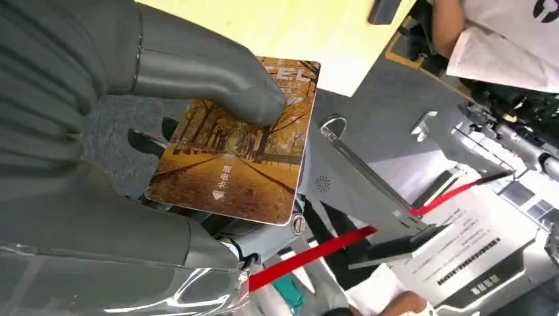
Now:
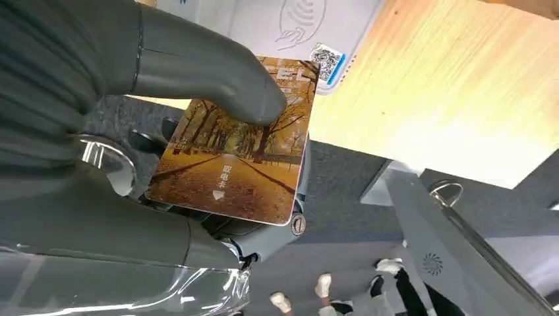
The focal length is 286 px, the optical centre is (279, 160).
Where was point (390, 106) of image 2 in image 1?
[234, 16]
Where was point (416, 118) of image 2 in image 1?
[258, 29]
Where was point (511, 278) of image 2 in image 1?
[380, 186]
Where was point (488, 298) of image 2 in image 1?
[361, 200]
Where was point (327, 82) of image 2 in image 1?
out of view
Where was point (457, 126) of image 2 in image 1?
[294, 37]
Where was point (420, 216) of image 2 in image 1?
[311, 145]
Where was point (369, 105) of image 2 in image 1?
[215, 14]
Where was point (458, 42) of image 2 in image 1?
out of view
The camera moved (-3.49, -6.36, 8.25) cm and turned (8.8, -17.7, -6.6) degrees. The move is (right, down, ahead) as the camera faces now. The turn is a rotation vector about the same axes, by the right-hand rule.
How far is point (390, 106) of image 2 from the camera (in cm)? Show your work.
Same point in image 1: (234, 16)
Lens distortion: small
Corrected for the turn = (234, 16) rotated by (-8.8, 17.7, 6.6) degrees = (337, 68)
Disparity in x = 337 − 390 = -53 px
Pixels from centre = 337 − 279 = 58 px
Depth = (focal length × move right − pixels from centre × move ahead) / disparity = (286 × (-3.49) − 58 × 8.25) / (-53) = (-998.14 − 478.5) / (-53) = -1476.64 / (-53) = 27.9 cm
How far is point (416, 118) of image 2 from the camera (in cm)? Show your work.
Same point in image 1: (258, 29)
Lens distortion: small
Corrected for the turn = (258, 29) rotated by (-8.8, 17.7, 6.6) degrees = (359, 80)
Disparity in x = 359 − 416 = -57 px
Pixels from centre = 359 − 279 = 80 px
Depth = (focal length × move right − pixels from centre × move ahead) / disparity = (286 × (-3.49) − 80 × 8.25) / (-57) = (-998.14 − 660) / (-57) = -1658.14 / (-57) = 29.1 cm
